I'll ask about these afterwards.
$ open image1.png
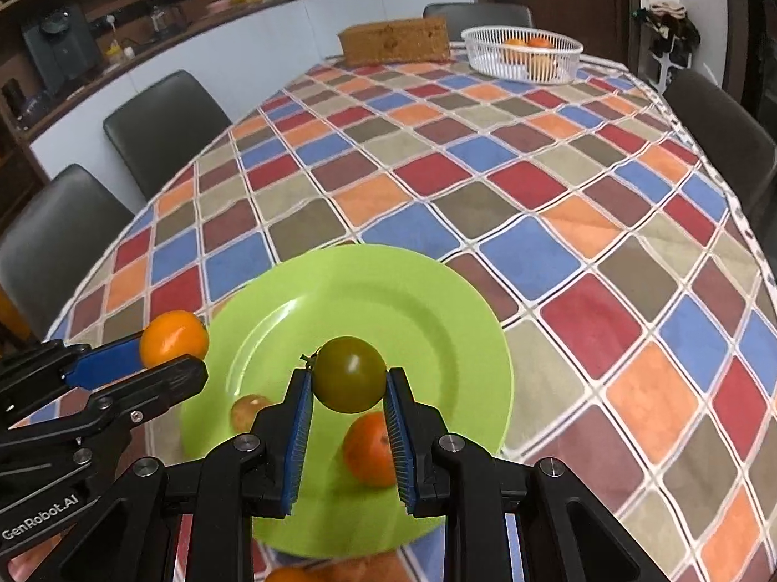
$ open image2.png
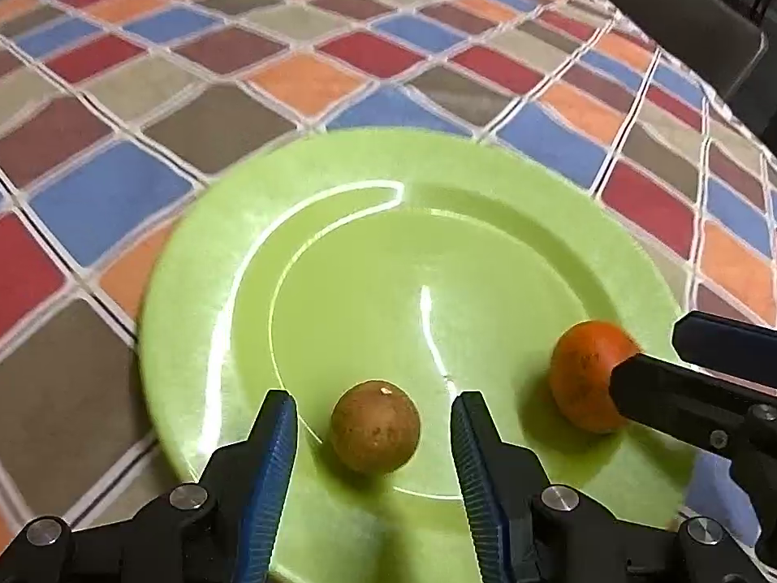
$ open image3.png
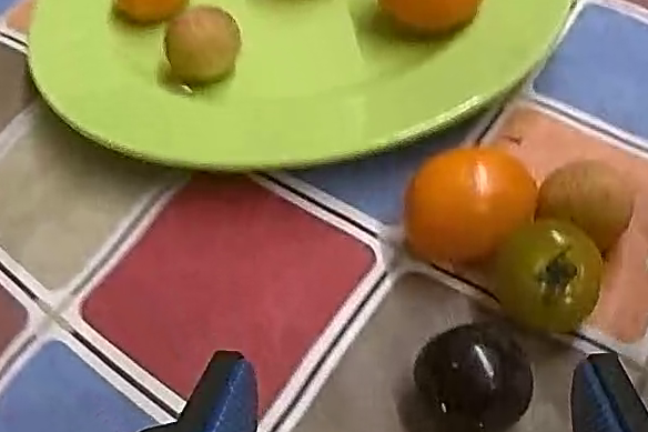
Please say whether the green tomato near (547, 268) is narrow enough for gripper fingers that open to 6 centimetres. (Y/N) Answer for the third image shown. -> Y
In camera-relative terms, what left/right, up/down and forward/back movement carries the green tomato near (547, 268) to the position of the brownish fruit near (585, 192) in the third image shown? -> 1.4 centimetres to the right, then 1.9 centimetres up, then 1.8 centimetres forward
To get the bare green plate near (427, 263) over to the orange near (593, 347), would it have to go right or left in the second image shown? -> Right
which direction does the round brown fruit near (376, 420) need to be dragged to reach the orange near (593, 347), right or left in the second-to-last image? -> Right
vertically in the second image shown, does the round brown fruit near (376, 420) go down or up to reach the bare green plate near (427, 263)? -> Up
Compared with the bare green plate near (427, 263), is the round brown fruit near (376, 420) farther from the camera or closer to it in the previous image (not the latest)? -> Closer
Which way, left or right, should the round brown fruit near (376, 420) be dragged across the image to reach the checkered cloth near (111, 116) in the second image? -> Left
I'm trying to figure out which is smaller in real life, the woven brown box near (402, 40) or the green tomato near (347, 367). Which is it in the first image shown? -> The green tomato
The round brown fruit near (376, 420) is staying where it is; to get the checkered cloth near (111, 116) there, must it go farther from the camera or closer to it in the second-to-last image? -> Closer
